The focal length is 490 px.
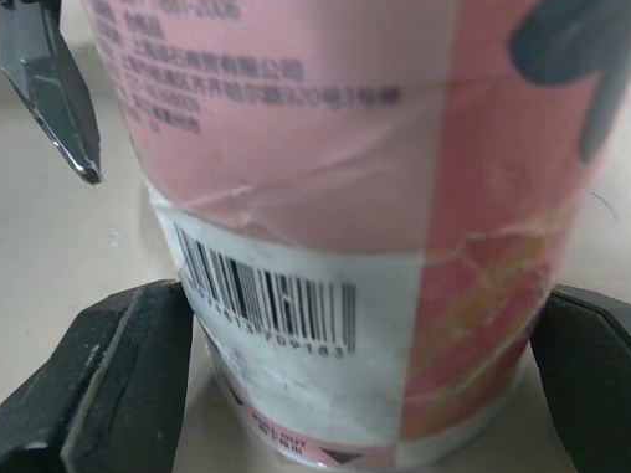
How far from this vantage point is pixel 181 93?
0.173ft

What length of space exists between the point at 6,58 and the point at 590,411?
0.506ft

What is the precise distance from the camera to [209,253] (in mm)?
62

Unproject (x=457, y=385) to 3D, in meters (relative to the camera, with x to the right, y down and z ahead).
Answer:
(0.020, 0.021, 0.069)

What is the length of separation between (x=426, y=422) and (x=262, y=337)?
2.8 centimetres

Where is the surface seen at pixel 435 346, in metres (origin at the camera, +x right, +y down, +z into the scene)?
(0.016, 0.014, 0.063)

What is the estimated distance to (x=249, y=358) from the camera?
0.07m

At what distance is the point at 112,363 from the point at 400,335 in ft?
0.12

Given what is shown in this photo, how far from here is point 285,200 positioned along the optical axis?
5.3 cm

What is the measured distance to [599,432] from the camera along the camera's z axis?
7.1cm

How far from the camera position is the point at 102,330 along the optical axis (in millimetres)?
66

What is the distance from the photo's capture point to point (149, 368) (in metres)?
0.07

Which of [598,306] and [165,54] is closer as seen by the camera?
[165,54]

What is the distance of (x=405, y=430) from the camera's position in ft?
0.23

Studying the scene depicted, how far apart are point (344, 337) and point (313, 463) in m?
0.03

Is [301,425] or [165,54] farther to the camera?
[301,425]

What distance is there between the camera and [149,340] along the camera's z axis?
0.223ft

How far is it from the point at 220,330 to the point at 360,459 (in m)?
0.03

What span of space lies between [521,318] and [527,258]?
0.01 metres

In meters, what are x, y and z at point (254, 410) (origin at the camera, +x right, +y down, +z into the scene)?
(-0.010, 0.028, 0.076)
